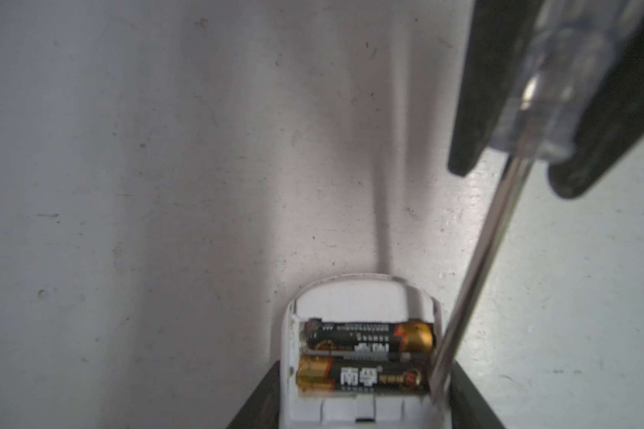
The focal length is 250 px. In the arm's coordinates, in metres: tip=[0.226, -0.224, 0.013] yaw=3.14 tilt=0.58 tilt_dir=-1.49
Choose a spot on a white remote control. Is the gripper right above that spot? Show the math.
White remote control: pixel (359, 298)
Going straight down, the gripper lands at: (354, 375)
Offset right in the image ≈ 0.003 m
Offset up in the image ≈ 0.027 m
Image right, in the arm's axes = (cos(yaw), sin(yaw)) = (cos(3.14), sin(3.14)) = (-1.000, 0.002)
Image up, in the arm's axes = (-sin(yaw), cos(yaw)) = (-0.002, -1.000)
Move = offset right × image right + offset up × image up = 0.003 × (-1.000, 0.002) + 0.027 × (-0.002, -1.000) = (-0.003, -0.027) m
Goal = tip + move = (0.226, -0.224) + (-0.003, -0.027) = (0.223, -0.251) m
Distance to move = √((-0.003)² + (-0.027)²) = 0.027 m
Lined up (within 0.02 m)? 0.027 ≥ 0.02, so no
